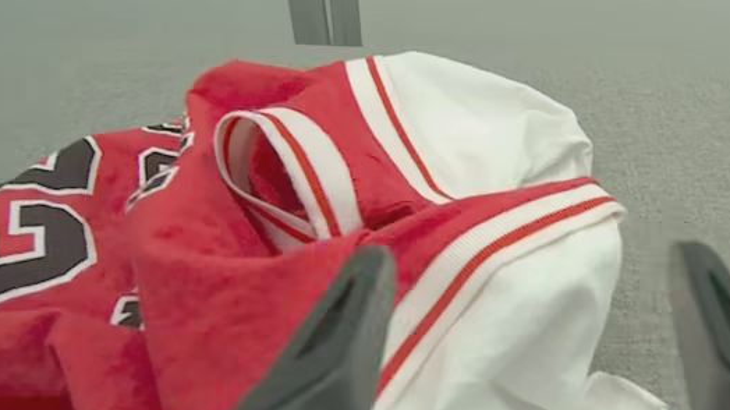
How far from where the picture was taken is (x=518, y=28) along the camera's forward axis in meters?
0.748

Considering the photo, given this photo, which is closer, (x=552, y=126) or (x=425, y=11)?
(x=552, y=126)

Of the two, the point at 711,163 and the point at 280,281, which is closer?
the point at 280,281

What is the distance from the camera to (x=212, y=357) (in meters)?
0.185

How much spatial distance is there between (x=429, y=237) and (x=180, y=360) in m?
0.073

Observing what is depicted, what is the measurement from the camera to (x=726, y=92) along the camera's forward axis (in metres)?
0.390

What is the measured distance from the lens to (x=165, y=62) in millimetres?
444

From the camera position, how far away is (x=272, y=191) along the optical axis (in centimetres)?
24.9

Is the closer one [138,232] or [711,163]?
[138,232]

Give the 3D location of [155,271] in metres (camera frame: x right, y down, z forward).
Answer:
(-0.054, 0.018, 0.196)

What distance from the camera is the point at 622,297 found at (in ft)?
0.796

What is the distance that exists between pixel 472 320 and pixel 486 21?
62.2 cm

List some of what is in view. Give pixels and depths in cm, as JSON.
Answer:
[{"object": "garment", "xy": [34, 325], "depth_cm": 20.1}]

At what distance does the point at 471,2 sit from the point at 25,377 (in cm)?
63.3

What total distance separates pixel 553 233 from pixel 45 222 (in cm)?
17.8

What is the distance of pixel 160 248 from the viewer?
200 millimetres

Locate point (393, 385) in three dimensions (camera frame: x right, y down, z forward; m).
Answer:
(0.008, 0.048, 0.182)

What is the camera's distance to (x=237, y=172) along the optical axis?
25.6 cm
